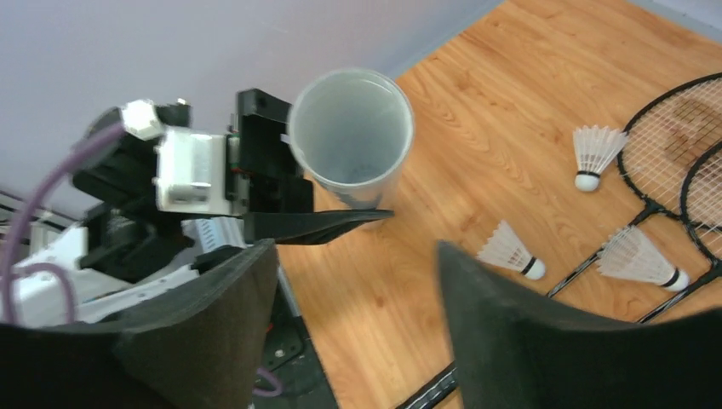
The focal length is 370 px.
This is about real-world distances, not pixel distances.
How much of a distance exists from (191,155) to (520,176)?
455 mm

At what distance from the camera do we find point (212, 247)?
2.241 ft

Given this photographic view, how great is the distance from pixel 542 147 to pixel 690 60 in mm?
228

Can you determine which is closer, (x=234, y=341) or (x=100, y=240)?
(x=234, y=341)

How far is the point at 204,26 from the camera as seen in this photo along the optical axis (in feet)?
1.77

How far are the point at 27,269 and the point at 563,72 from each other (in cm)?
72.0

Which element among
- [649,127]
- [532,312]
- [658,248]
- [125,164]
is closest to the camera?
[532,312]

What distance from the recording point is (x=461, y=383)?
10.9 centimetres

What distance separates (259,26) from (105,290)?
436 millimetres

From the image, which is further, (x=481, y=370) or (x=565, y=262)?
(x=565, y=262)

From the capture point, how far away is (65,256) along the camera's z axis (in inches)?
12.87

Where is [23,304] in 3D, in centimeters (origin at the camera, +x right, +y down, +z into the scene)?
(-29.9, 9.1, 32.4)

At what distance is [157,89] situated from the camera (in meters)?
0.57

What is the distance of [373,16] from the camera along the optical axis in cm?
64.4

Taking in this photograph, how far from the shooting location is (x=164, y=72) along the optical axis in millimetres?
562

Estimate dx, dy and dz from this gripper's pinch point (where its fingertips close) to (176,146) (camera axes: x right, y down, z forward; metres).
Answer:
(-0.098, -0.050, 0.060)

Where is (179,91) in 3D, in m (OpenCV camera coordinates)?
(-0.291, -0.181, 0.594)

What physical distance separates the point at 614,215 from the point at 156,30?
0.67 metres

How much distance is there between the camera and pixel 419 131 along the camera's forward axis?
0.62 metres

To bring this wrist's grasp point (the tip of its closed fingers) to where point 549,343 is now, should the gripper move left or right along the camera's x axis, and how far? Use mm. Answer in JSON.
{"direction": "right", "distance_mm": 37}

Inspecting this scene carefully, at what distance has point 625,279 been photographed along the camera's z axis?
0.40m

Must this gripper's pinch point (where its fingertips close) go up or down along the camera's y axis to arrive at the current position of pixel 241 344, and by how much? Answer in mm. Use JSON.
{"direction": "down", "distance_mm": 22}

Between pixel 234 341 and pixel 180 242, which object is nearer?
pixel 234 341

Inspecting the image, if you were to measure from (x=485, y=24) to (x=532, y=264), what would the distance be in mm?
466

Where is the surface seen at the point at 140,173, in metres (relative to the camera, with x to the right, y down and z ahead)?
(-0.164, -0.022, 0.275)

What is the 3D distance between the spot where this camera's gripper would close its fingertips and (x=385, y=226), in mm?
425

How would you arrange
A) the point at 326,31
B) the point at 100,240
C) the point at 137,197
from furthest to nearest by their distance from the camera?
the point at 326,31 > the point at 100,240 > the point at 137,197
